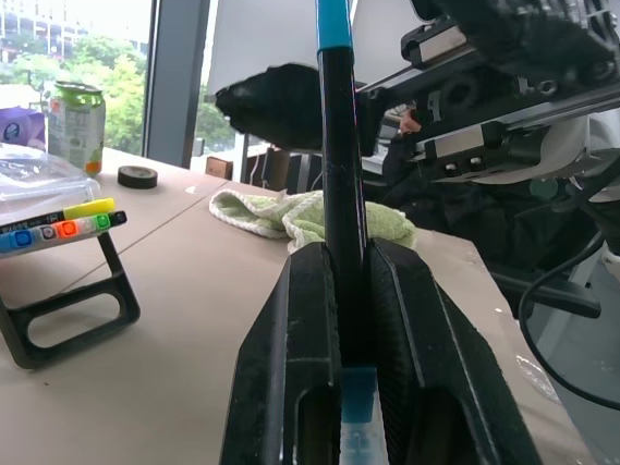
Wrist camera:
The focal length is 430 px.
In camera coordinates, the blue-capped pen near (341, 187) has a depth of 10 cm.
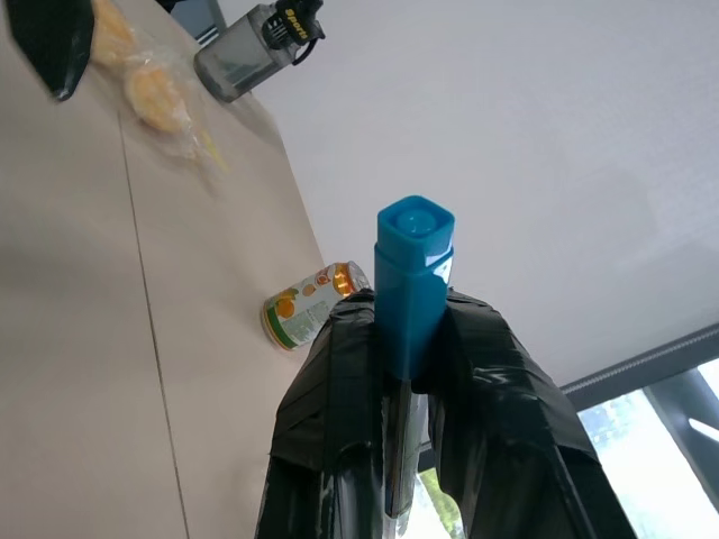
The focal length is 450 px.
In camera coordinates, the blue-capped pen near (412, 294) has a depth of 7 cm.
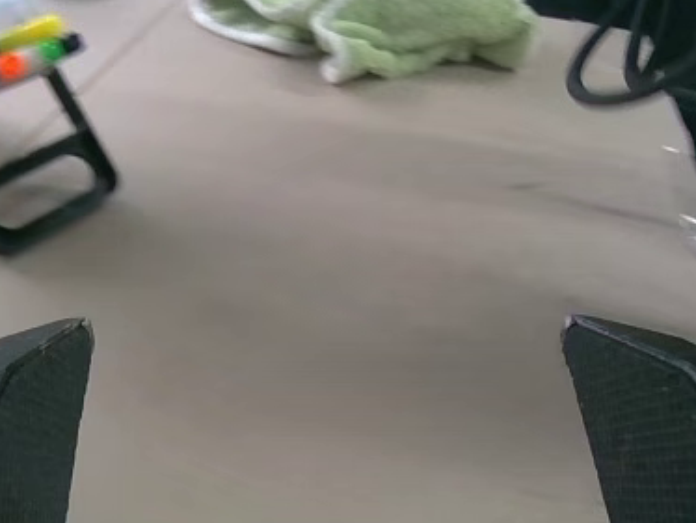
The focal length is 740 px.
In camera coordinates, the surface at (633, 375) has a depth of 9 cm.
